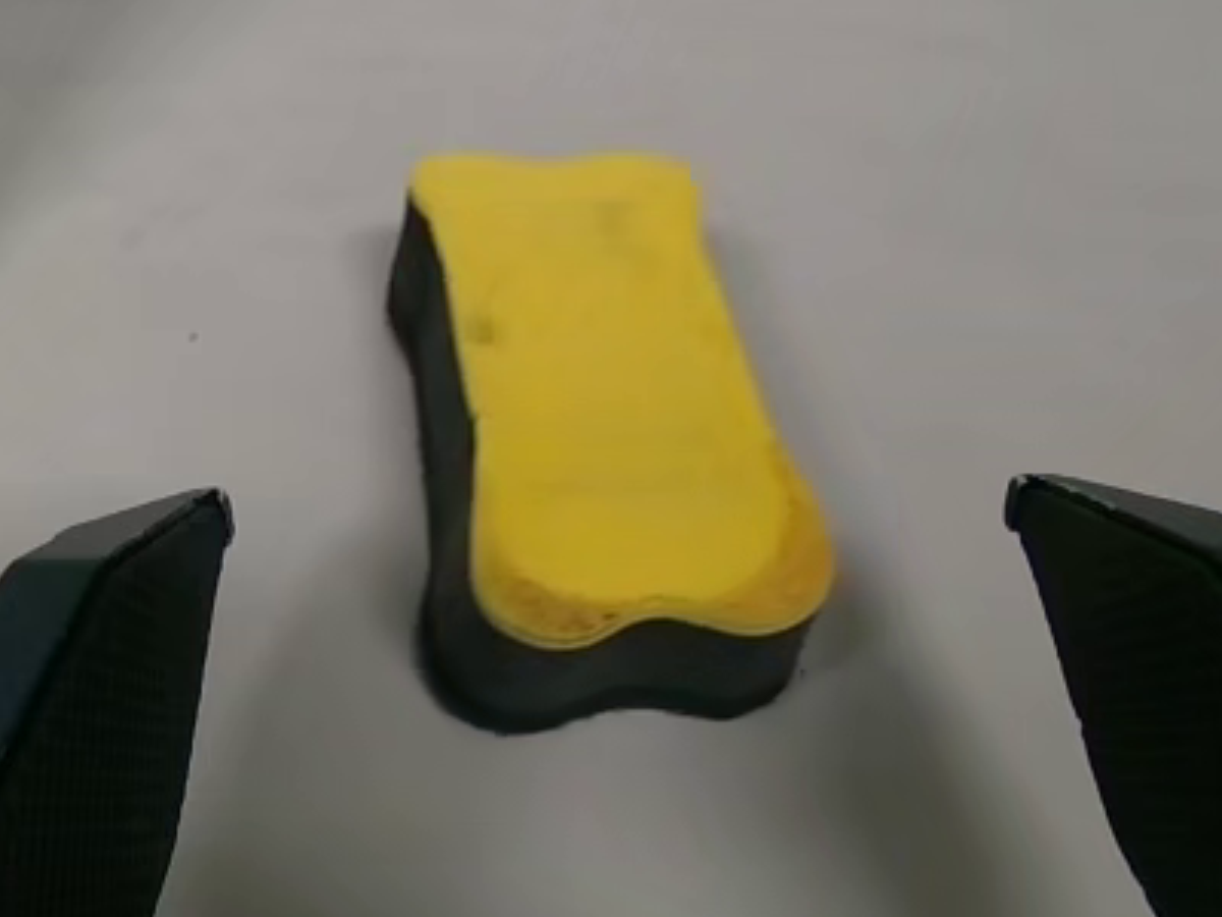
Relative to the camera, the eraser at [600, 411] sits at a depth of 11.7 centimeters.
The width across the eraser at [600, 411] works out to 3.6 centimeters.
